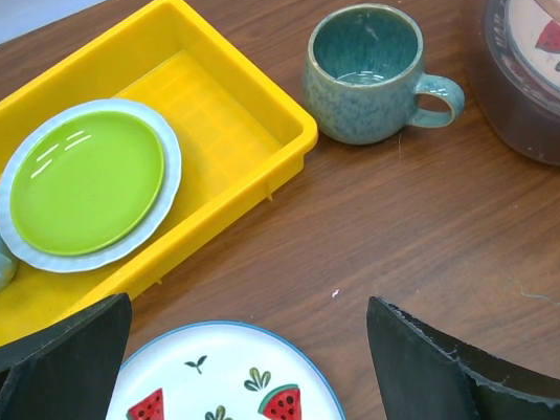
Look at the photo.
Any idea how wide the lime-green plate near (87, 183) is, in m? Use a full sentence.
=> The width of the lime-green plate near (87, 183) is 0.149 m.
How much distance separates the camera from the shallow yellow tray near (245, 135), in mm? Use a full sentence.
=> The shallow yellow tray near (245, 135) has a depth from the camera of 412 mm.
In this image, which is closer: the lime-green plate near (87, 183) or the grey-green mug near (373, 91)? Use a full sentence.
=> When the lime-green plate near (87, 183) and the grey-green mug near (373, 91) are compared by distance to the camera, the closer is the grey-green mug.
